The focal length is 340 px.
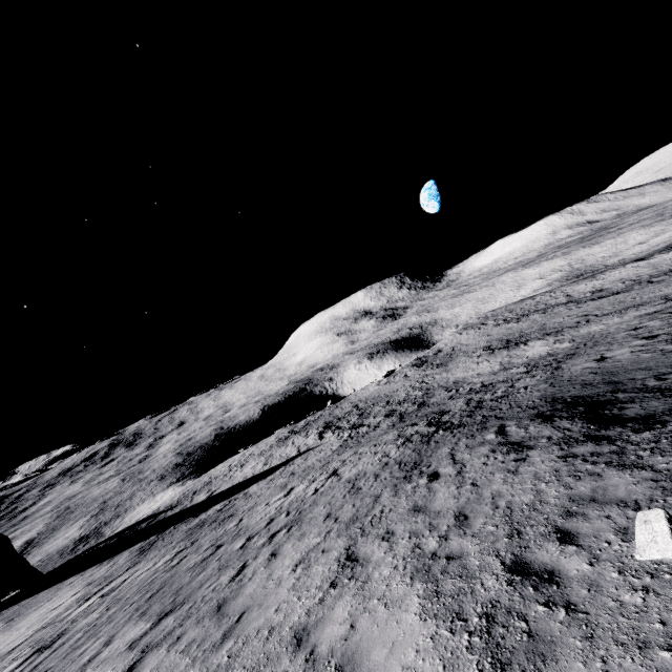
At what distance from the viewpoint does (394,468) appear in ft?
45.6

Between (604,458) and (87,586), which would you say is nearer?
(604,458)

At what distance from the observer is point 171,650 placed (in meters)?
7.93

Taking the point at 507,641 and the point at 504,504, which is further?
the point at 504,504

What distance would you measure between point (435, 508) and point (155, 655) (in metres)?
7.59

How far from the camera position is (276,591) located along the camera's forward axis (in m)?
8.28

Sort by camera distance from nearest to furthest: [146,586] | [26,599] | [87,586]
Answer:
[146,586] → [87,586] → [26,599]

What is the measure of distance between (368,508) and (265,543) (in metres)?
4.41

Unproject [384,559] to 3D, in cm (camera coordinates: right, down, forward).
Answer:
(107, 487, 734)

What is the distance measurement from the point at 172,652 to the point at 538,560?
835 cm

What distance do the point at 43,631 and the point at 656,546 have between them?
78.4 ft

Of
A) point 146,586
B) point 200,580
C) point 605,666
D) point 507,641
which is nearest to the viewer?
point 605,666

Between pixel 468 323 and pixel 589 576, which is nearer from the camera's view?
pixel 589 576

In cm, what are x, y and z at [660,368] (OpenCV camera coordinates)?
(1144, 113, 1183)

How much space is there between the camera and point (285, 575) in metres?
8.91

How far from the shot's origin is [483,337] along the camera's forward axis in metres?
51.7

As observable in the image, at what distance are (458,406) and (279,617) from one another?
17.6 metres

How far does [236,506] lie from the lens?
77.0 feet

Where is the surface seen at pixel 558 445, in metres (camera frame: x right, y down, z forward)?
(5.98, 2.96, 9.05)

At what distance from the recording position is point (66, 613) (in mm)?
16812

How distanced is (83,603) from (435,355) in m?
49.7

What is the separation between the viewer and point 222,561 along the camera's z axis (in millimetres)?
12625

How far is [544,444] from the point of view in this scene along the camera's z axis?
9.52 m
